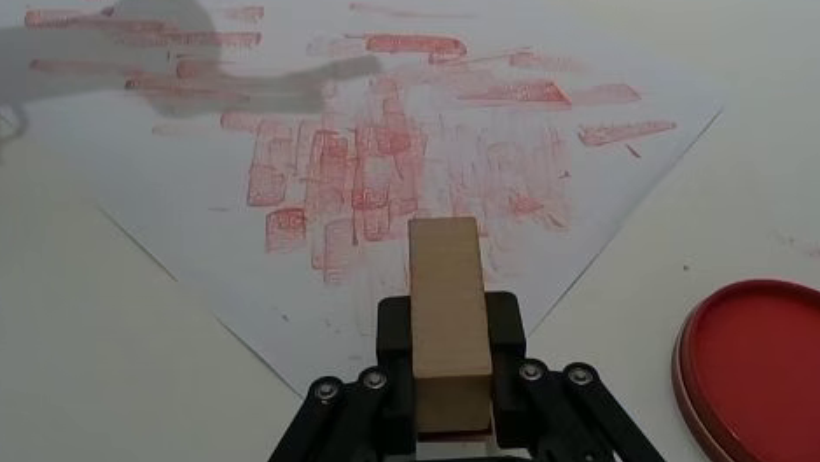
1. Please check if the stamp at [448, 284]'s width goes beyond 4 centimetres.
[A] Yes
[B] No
[B] No
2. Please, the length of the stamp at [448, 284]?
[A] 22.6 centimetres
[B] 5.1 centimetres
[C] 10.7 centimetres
[B] 5.1 centimetres
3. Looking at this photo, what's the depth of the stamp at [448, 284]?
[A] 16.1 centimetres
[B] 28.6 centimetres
[A] 16.1 centimetres
